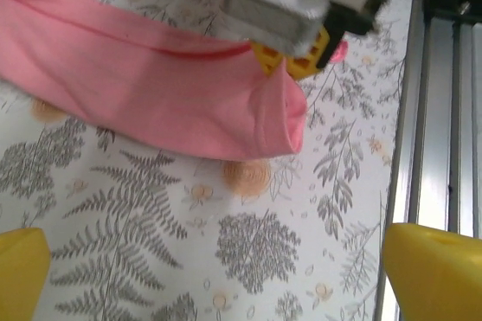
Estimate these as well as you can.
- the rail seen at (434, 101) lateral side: right
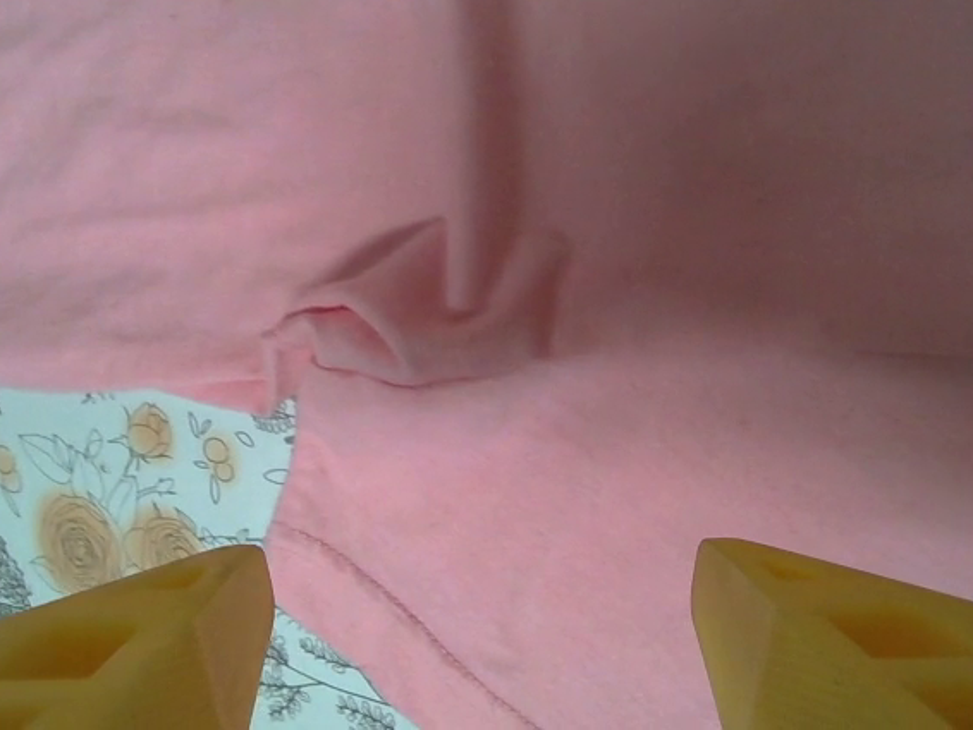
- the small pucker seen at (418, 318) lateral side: left
